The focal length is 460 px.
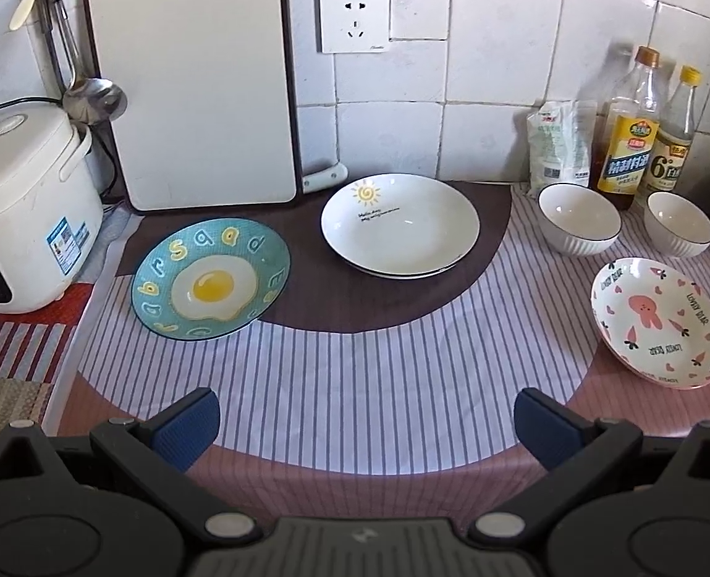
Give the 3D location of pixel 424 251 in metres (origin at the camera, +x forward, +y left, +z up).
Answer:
(0.586, -0.089, 0.047)

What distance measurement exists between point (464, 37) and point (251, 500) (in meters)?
0.612

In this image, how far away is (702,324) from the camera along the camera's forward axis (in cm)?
46.9

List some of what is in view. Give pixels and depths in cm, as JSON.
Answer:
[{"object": "blue egg plate", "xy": [210, 277], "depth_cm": 56.2}, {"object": "white sun plate", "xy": [400, 224], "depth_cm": 62.3}, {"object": "cutting board", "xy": [196, 82], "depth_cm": 53.9}, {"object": "pink rabbit plate", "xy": [660, 322], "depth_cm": 48.8}, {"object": "rice cooker", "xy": [8, 212], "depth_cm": 42.0}]

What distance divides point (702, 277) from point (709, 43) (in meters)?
0.375

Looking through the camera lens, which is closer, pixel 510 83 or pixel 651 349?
pixel 651 349

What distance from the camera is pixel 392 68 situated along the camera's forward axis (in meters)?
0.575

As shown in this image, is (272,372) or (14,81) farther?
(14,81)

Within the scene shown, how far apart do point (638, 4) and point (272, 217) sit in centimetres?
62.2

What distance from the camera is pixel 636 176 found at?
603 millimetres

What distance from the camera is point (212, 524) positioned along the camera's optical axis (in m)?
0.060

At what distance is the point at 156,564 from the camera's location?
0.049 m

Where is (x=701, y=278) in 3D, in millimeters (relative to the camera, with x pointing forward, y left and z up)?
(544, -515, 14)

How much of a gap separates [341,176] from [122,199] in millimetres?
372

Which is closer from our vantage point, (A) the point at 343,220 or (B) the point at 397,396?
(B) the point at 397,396

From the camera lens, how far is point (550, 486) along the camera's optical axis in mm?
69

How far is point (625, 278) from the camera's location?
52.5 centimetres

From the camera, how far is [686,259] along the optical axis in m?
0.572
